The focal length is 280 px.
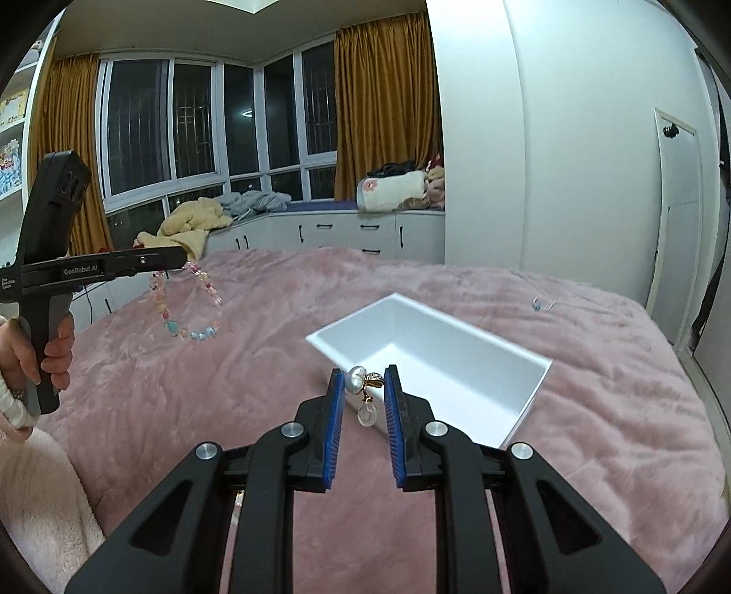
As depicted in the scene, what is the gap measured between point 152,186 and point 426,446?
2.445 m

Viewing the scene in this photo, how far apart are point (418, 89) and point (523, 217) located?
1.326m

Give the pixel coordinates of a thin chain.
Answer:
(543, 301)

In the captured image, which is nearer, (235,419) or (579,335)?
(235,419)

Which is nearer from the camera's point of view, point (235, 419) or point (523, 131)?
point (235, 419)

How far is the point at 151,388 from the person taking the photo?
0.372 meters

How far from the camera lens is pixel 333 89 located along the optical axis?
2.061 m

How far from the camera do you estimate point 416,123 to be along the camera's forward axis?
1742 millimetres

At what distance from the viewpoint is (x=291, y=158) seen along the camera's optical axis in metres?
2.589

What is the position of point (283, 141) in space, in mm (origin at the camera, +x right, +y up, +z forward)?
(-876, 1729, 2548)

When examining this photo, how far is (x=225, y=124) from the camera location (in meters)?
2.068

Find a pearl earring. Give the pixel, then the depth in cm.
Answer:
(360, 381), 12.2 cm

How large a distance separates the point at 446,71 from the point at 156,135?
215.1 centimetres

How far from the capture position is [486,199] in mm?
1140

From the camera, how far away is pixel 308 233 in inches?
80.10

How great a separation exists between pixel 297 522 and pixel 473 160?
53.07 inches

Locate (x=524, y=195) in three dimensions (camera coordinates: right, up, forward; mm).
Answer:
(722, 491, 1053)

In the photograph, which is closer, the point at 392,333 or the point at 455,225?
the point at 392,333

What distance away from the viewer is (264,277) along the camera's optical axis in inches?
29.24
